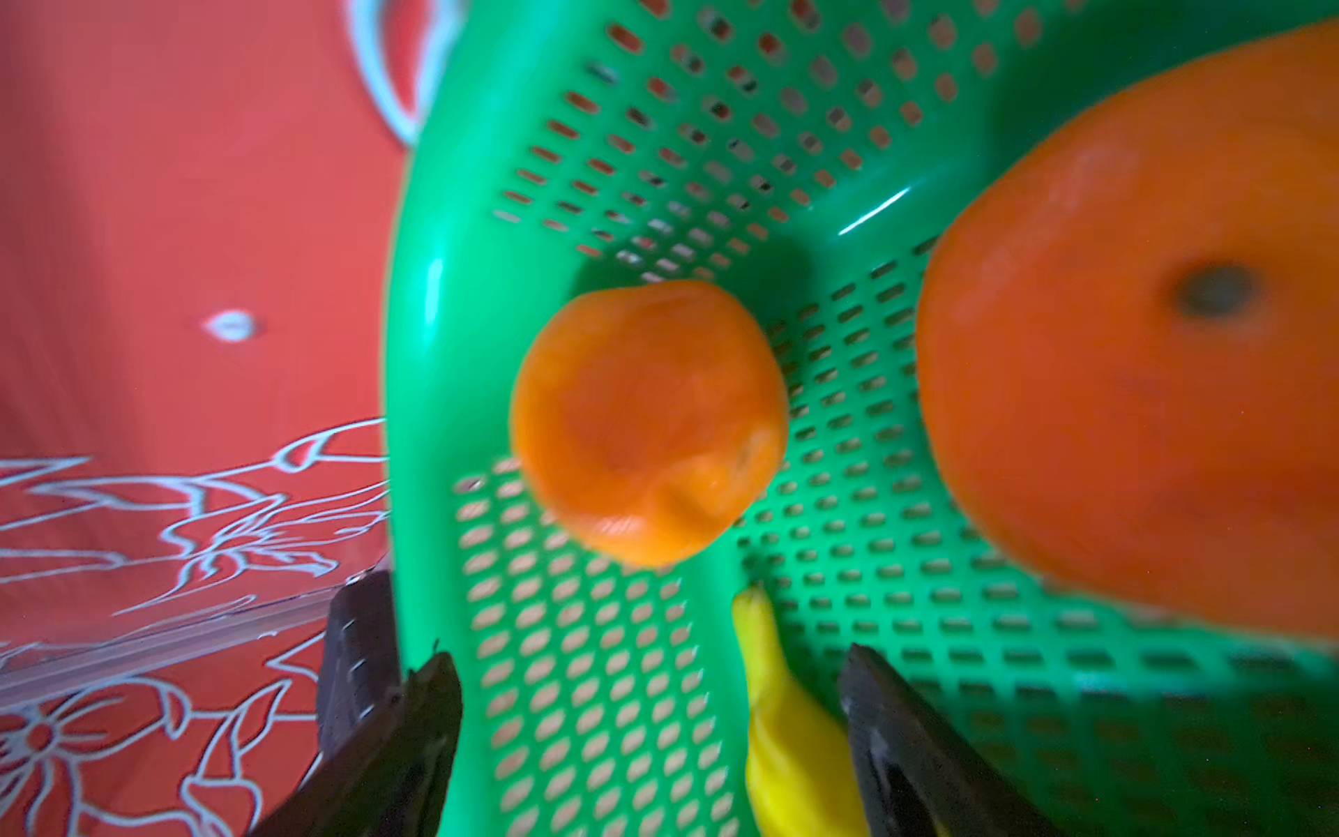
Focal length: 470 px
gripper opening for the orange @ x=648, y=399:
68 mm
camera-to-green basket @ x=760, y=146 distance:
110 mm
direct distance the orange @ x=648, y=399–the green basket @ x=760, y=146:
61 mm
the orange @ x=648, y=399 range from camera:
110 mm
